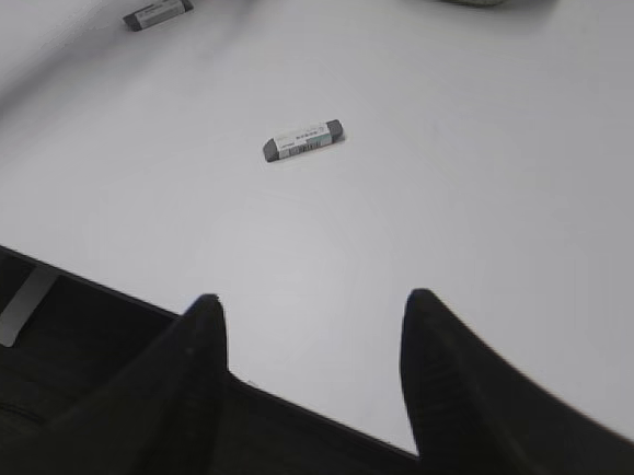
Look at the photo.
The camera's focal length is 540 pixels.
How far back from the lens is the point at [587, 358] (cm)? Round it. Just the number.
33
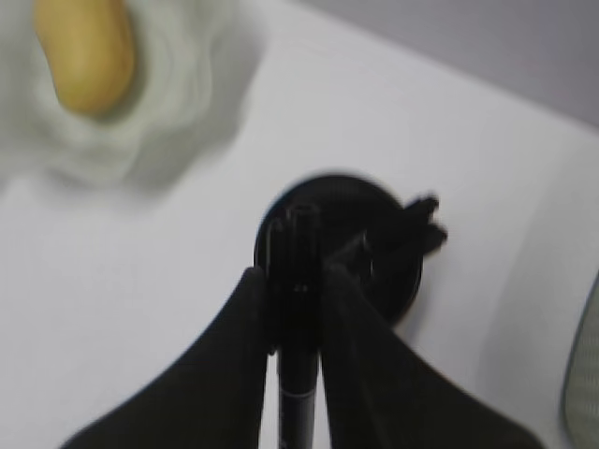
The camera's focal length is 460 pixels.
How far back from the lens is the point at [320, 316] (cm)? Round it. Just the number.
12
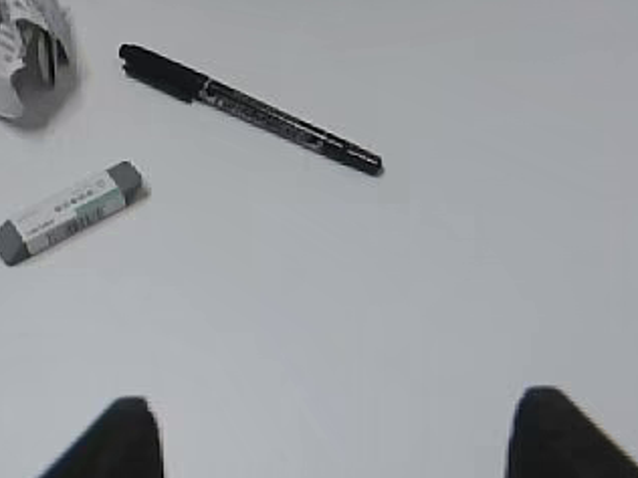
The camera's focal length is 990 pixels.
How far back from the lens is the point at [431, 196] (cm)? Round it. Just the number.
42
